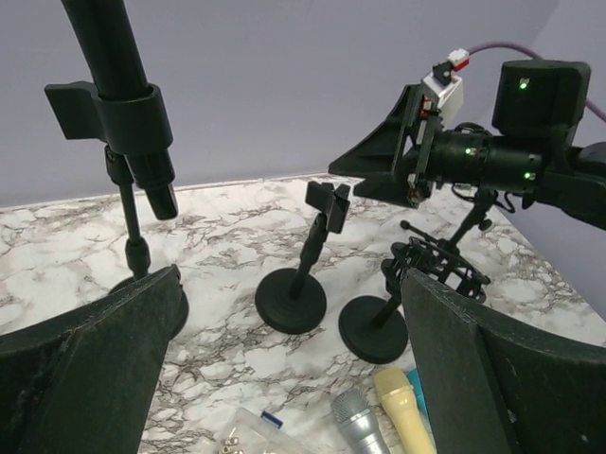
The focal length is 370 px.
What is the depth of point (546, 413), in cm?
6.1
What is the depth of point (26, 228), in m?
0.543
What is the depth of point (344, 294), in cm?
60.3
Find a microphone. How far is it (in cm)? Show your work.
Pixel: (354, 415)
Edge pixels: (340, 432), (376, 418)
Size in pixels = √((376 - 340)² + (432 - 418)²) = 39 px
Physical size ≈ 4.5 cm
Depth = focal length · physical size / size in pixels = 370 · 4.5 / 39 = 42.7 cm
